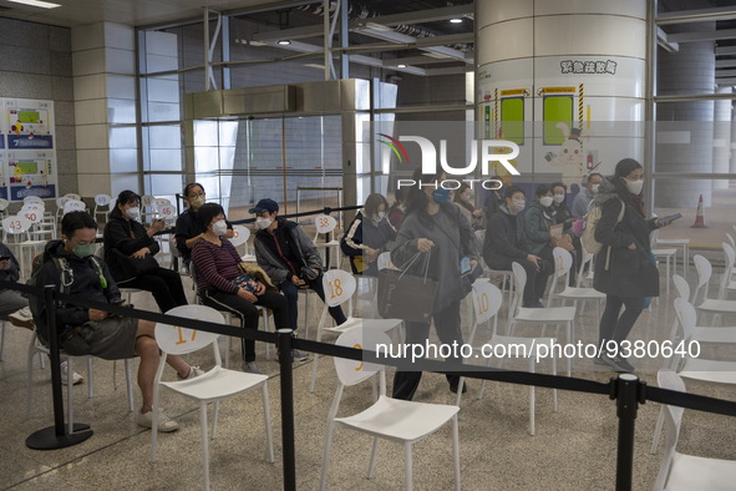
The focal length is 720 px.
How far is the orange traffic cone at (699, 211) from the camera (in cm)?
462.1
